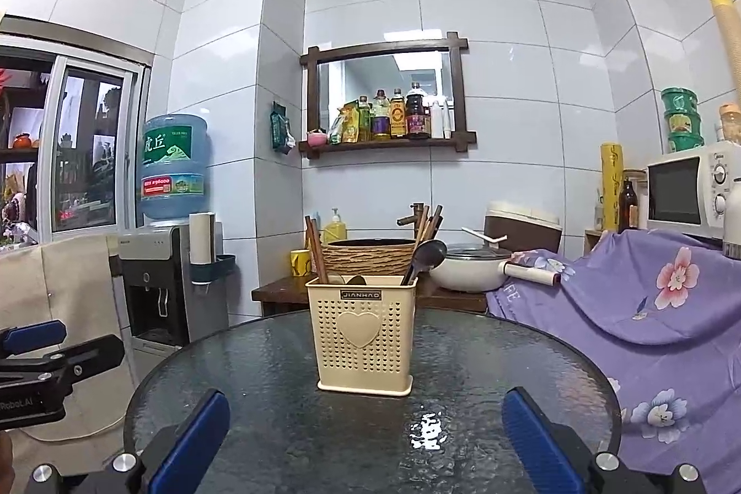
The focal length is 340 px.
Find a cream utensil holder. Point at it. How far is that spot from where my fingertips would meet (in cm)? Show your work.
Where the fingertips would meet: pixel (366, 385), depth ≈ 12.9 cm
Cream utensil holder: pixel (363, 325), depth ≈ 44.2 cm
Forward = object depth - fingertip depth = 44.2 - 12.9 = 31.3 cm
Right of the fingertips ≈ -0.2 cm
Down from the fingertips ≈ 0.7 cm
Straight-line distance = √(forward² + right² + down²) = √(31.3² + (-0.2)² + 0.7²) = 31.3 cm
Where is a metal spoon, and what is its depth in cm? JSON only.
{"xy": [430, 252], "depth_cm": 44.8}
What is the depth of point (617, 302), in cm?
74.6
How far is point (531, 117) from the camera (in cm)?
120.3
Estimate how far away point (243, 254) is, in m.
1.229
